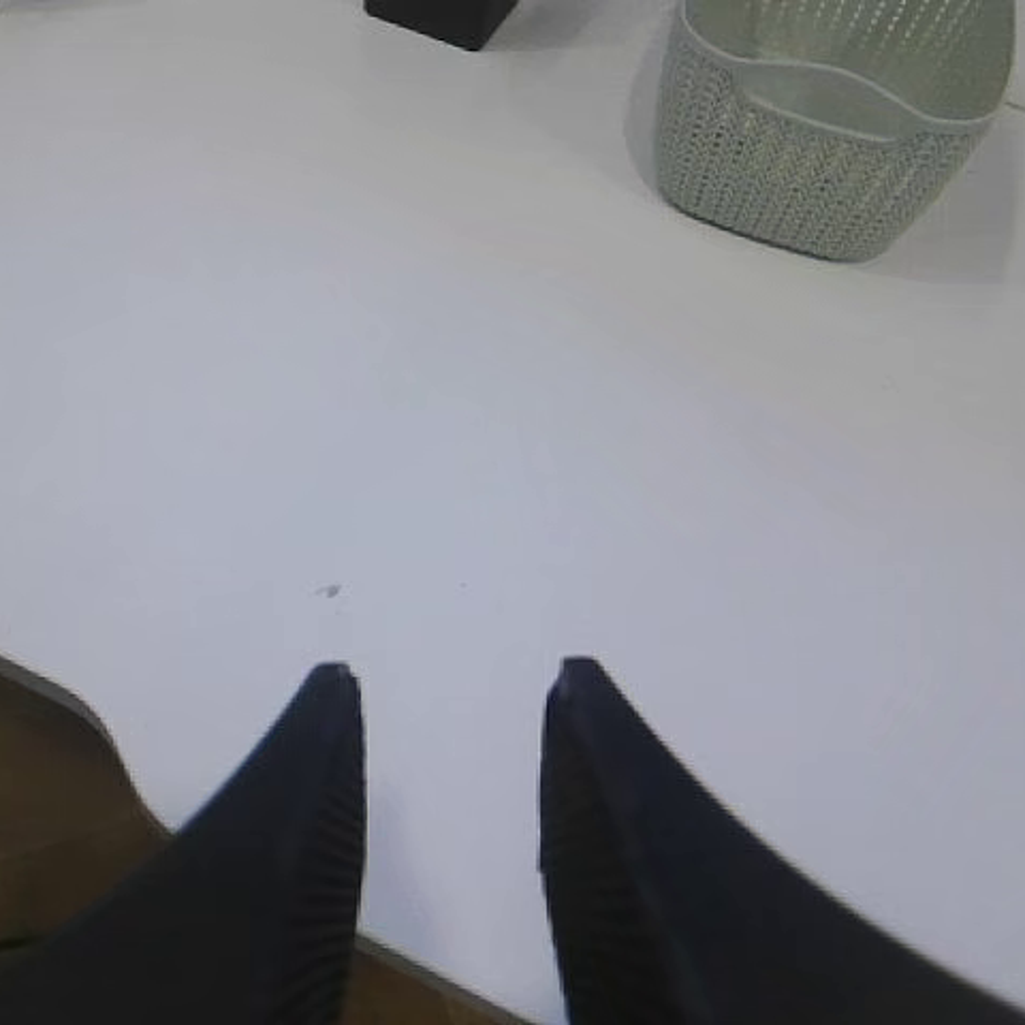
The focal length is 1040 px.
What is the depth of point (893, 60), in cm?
61.1
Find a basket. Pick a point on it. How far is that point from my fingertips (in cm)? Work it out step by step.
Where the fingertips would meet: pixel (449, 690), depth ≈ 12.1 cm
Basket: pixel (818, 118), depth ≈ 46.0 cm
Ahead = object depth - fingertip depth = 46.0 - 12.1 = 33.9 cm
Right of the fingertips ≈ 15.8 cm
Down from the fingertips ≈ -17.9 cm
Distance = sqrt(ahead^2 + right^2 + down^2) = sqrt(33.9^2 + 15.8^2 + (-17.9)^2) = 41.5 cm
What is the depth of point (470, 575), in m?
0.386
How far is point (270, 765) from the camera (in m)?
0.092
